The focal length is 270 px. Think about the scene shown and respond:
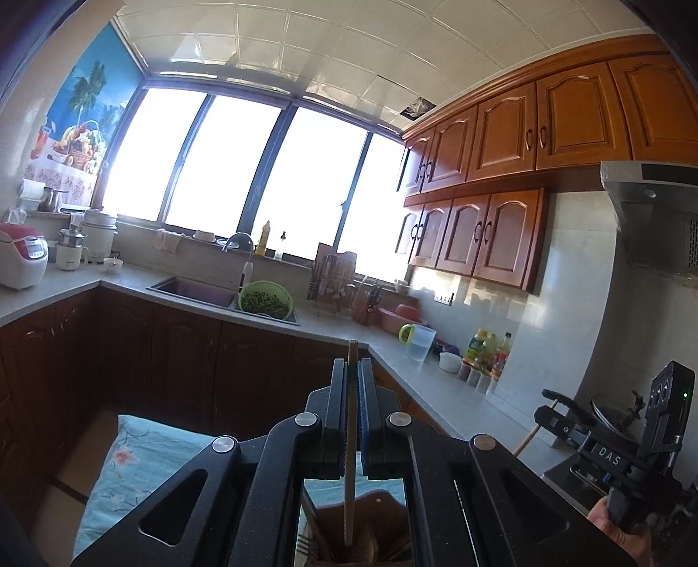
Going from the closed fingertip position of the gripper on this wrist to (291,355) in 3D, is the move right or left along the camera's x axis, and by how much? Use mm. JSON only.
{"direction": "left", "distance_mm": 280}

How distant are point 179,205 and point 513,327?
214.5 cm

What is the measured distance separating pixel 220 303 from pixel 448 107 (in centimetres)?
189.3

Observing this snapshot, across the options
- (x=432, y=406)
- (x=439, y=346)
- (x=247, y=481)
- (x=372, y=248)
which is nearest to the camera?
(x=247, y=481)

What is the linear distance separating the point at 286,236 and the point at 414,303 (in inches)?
42.26

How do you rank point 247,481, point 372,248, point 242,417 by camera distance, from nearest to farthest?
point 247,481
point 242,417
point 372,248

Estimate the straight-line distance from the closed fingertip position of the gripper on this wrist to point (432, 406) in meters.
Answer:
0.811

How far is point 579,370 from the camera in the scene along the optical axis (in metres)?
0.648

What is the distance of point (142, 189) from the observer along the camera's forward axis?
140.9 centimetres

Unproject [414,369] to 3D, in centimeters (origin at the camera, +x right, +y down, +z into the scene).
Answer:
(28.2, 30.6, 116.9)

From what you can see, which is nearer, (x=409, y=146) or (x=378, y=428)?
(x=378, y=428)

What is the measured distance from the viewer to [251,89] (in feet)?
4.786

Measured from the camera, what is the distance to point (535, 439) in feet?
2.121

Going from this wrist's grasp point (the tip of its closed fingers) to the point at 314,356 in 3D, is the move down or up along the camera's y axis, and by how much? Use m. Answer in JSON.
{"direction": "down", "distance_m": 0.236}

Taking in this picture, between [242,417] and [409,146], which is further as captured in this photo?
[409,146]

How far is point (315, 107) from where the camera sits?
5.482 ft

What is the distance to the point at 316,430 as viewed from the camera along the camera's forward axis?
78 mm

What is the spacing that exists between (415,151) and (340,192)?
2.187 ft

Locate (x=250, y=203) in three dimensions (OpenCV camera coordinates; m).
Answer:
(-0.673, -0.645, 1.674)

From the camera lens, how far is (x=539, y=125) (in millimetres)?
752

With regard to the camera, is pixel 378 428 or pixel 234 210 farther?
pixel 234 210

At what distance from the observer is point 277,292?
5.193ft

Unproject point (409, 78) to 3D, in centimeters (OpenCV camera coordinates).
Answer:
(37.5, -142.3, 130.3)

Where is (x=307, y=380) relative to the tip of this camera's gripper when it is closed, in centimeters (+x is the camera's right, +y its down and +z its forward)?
(-21.3, 36.1, 117.1)

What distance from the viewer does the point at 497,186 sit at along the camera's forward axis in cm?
108.2

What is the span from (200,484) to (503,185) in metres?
1.381

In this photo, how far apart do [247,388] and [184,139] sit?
175.5cm
